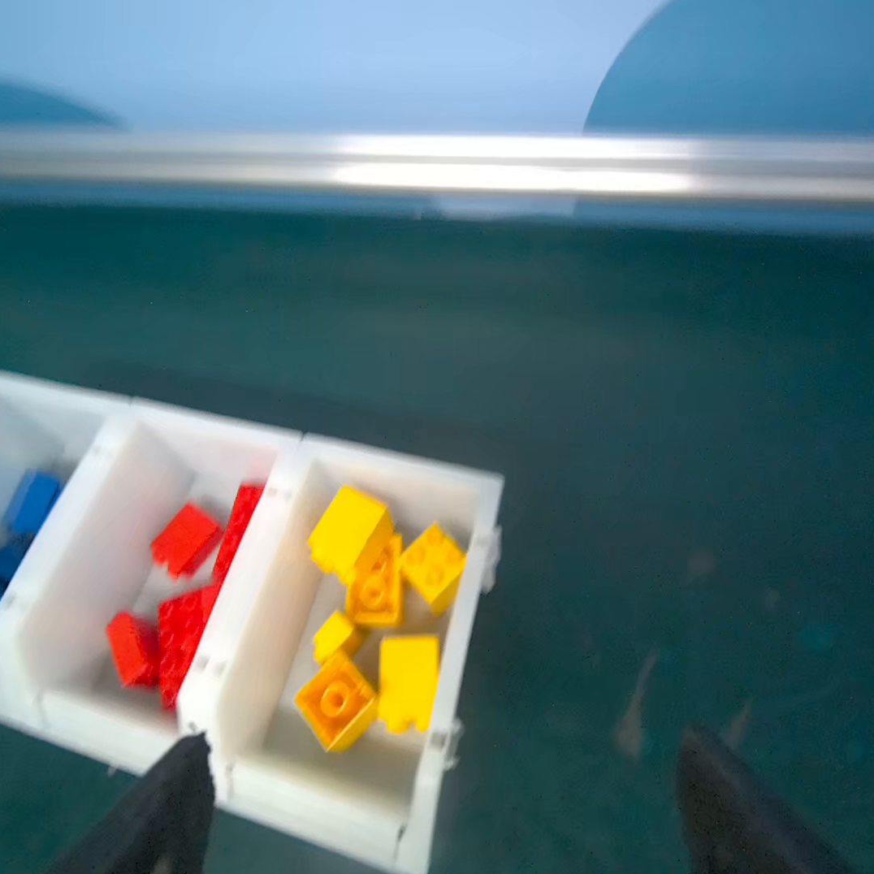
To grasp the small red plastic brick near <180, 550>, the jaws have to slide left.
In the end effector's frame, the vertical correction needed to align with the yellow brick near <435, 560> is 4 inches down.
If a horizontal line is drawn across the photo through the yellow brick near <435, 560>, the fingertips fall below it.
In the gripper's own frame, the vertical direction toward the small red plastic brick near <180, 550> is down.
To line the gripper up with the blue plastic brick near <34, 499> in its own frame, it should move 11 inches to the left and 4 inches down.
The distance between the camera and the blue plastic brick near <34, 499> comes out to 15 inches.
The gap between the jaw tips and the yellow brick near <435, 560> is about 9 inches.
